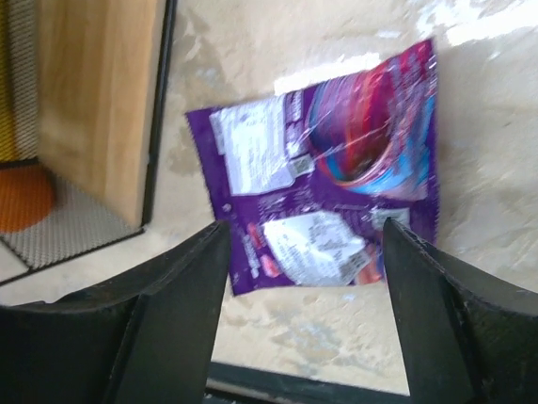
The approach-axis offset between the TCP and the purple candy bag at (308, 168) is 5.5 cm.
